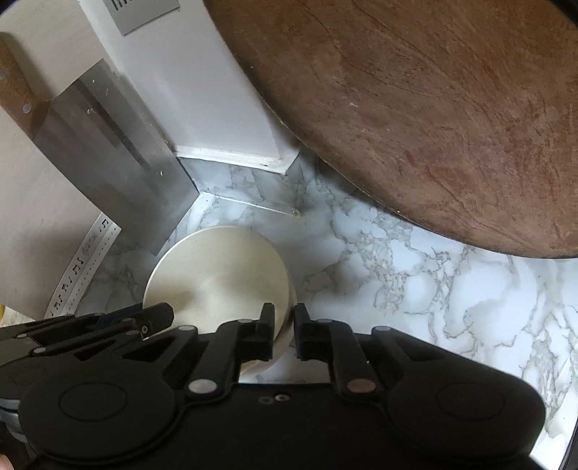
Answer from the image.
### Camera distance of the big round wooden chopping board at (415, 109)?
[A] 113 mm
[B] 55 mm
[A] 113 mm

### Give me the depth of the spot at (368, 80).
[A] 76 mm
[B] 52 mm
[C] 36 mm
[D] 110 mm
[D] 110 mm

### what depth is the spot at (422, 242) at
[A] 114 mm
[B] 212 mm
[B] 212 mm

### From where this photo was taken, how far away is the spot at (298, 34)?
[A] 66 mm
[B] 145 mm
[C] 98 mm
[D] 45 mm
[C] 98 mm

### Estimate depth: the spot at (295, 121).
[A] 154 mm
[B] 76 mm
[A] 154 mm

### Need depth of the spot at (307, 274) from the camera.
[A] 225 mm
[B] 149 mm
[A] 225 mm

